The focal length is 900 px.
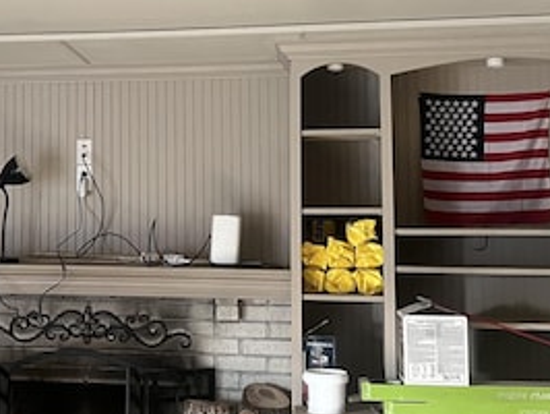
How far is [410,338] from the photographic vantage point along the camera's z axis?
3.73 metres

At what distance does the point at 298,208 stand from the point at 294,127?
1.12 ft

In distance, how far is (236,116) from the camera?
169 inches

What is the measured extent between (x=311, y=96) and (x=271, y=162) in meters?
0.36

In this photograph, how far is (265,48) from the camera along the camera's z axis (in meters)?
3.94

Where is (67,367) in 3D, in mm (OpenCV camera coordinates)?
(-957, 739, 4123)

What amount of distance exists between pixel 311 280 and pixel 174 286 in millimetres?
589

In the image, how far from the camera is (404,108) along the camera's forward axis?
4.22 metres

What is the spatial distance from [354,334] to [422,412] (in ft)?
2.28

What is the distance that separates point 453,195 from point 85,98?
1772 millimetres

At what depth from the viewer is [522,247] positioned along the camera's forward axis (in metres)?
4.22

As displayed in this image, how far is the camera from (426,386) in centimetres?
369

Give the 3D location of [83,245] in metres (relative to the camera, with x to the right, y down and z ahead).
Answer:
(-0.93, 0.19, 4.33)

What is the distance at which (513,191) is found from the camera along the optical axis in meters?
4.08

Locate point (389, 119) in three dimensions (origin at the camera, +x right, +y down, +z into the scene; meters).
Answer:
(0.47, -0.37, 3.84)

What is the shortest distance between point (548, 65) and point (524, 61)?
0.45 ft

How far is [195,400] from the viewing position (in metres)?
4.09

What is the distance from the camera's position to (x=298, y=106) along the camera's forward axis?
3.85m
